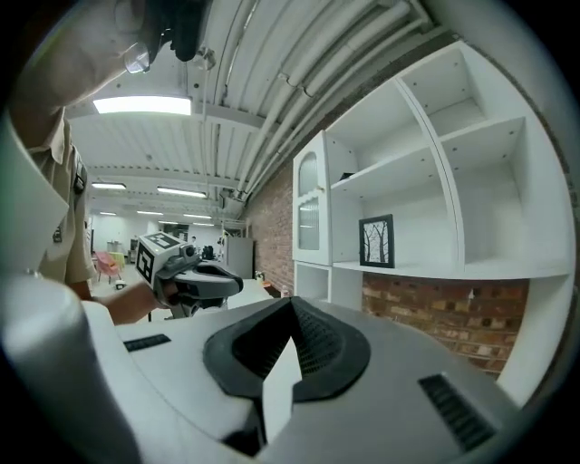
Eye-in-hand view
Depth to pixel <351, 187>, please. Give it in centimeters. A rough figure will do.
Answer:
Looks like 51 cm.
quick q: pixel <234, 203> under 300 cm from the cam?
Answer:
nope
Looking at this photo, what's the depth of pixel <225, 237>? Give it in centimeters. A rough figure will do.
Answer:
253 cm, roughly.
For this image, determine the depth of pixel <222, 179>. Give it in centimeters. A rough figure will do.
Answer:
About 304 cm from the camera.
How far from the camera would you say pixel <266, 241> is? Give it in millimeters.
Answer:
Pixel <266, 241> sits about 2149 mm away.
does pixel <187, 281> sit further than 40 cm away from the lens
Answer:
nope
